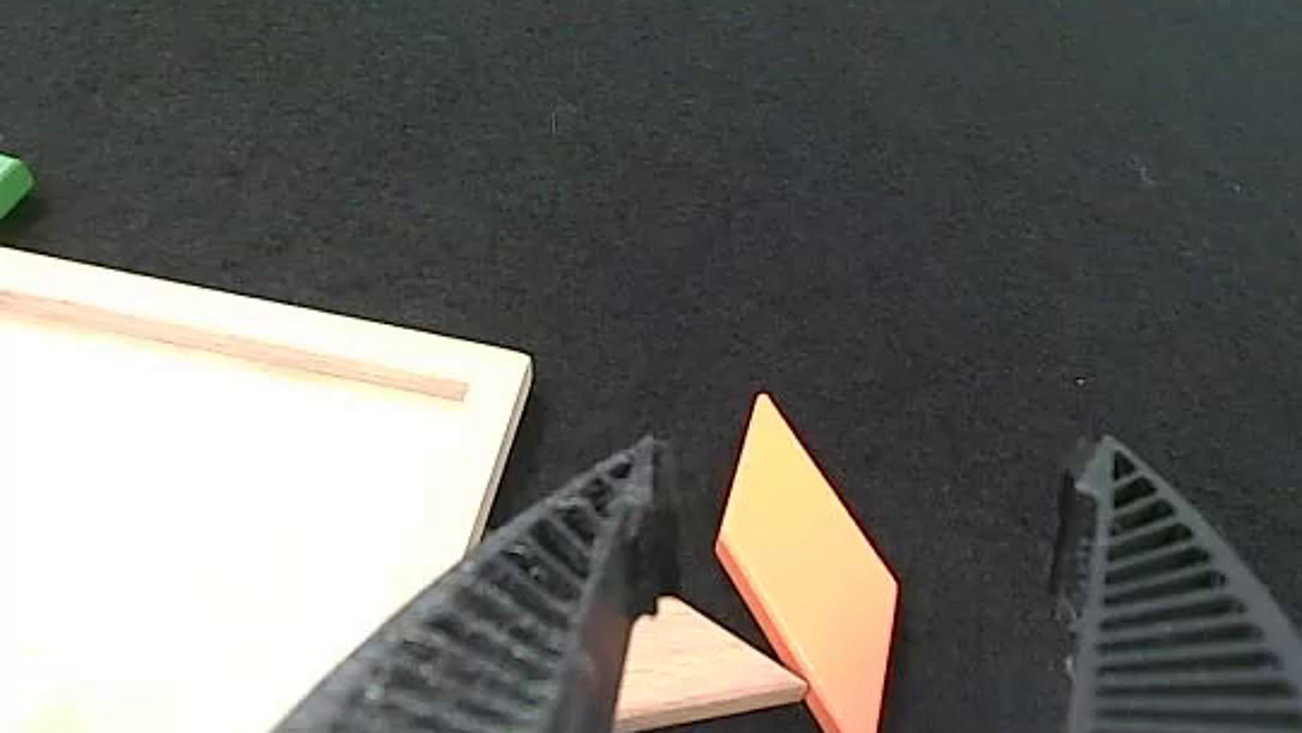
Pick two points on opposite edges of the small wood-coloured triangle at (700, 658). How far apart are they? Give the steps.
Real span ≈ 1.8 cm
Edge pixels: (692, 609), (712, 718)
Apparent span = √((712 - 692)² + (718 - 609)²) = 111 px
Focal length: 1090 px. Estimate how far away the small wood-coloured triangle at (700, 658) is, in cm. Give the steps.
Depth = focal length · real span / apparent span = 1090 · 1.8 / 111 = 17.7 cm
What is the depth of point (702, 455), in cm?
21.3
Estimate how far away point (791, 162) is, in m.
0.269
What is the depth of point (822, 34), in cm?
30.1
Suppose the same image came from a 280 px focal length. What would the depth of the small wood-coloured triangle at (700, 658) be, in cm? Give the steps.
Depth = focal length · real span / apparent span = 280 · 1.8 / 111 = 4.5 cm
